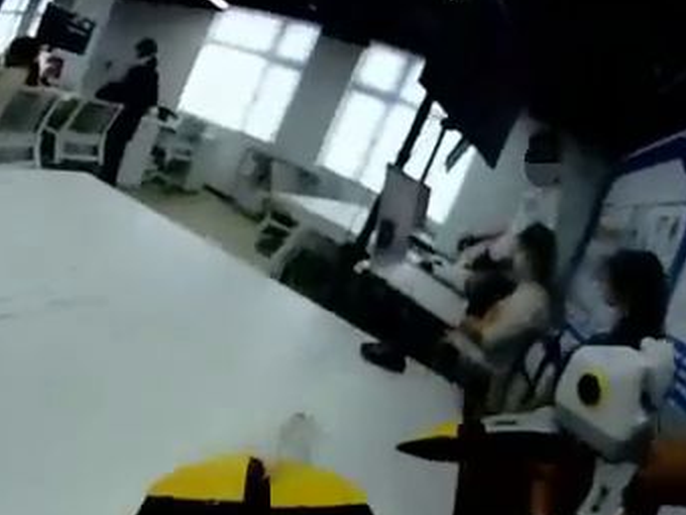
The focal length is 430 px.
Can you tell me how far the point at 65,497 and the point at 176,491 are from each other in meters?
0.27

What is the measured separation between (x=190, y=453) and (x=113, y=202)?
76.3 centimetres

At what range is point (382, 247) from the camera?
103.4 centimetres

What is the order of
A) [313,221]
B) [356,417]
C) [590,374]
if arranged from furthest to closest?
[313,221], [356,417], [590,374]

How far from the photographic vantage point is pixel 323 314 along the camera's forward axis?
35.22 inches

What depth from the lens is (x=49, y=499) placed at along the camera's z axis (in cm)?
22.9

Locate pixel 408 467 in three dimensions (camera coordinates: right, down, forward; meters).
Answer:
(0.096, 0.273, 0.513)

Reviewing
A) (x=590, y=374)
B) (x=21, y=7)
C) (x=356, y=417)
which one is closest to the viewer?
(x=590, y=374)

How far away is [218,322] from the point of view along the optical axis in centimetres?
64.4

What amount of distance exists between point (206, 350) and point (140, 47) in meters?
3.11

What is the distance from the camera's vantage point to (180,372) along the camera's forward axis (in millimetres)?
477

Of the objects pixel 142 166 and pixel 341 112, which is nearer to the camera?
pixel 142 166

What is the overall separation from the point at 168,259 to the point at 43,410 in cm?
49.7

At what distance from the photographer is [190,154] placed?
4157 mm

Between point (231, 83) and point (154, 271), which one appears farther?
point (231, 83)

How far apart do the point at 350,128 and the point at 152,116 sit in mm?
2038

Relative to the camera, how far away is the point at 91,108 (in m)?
2.30

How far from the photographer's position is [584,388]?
254 millimetres

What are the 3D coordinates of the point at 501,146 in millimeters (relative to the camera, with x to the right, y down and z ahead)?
(500, -333, 1229)

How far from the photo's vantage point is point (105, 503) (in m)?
0.26

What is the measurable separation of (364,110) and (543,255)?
3198 mm

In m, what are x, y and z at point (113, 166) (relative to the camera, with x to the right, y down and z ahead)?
(-1.746, -0.712, 2.905)
